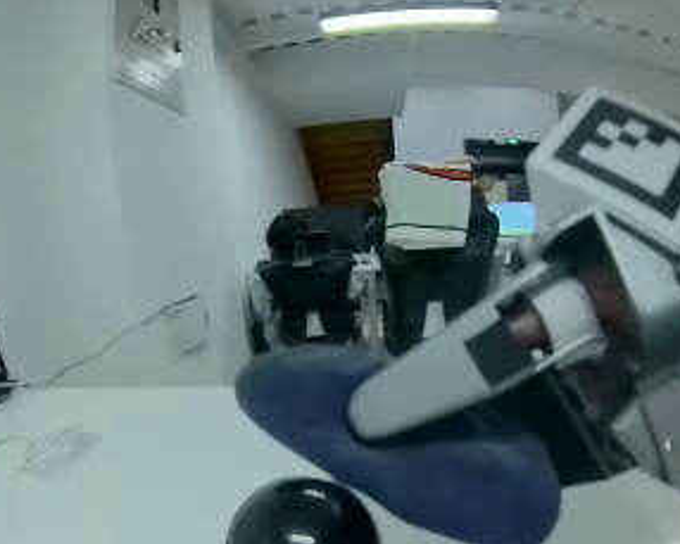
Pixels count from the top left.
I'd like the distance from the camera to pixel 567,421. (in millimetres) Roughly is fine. The range from the camera to pixel 567,421 is 121 mm.
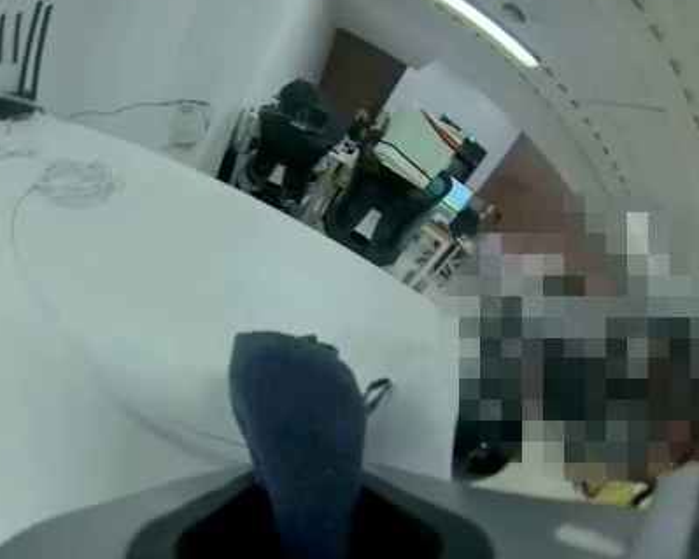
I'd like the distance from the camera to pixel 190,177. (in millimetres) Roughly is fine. The range from the camera to pixel 190,177 is 348 mm.
